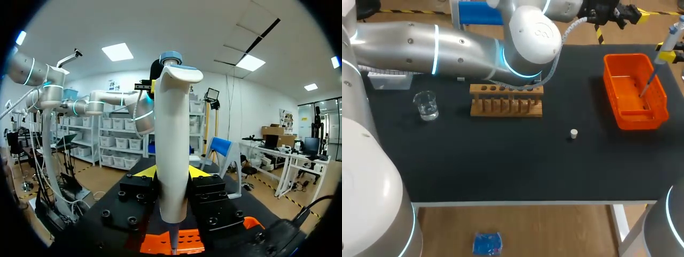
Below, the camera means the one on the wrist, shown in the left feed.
depth at point <247, 80>: 280 cm
deeper of point <114, 122> and point <247, 43>: point <114, 122>
point <240, 115> minus point <120, 155> depth: 36 cm
camera range to point <179, 29>: 133 cm
point <114, 122> / point <247, 43> distance: 316 cm
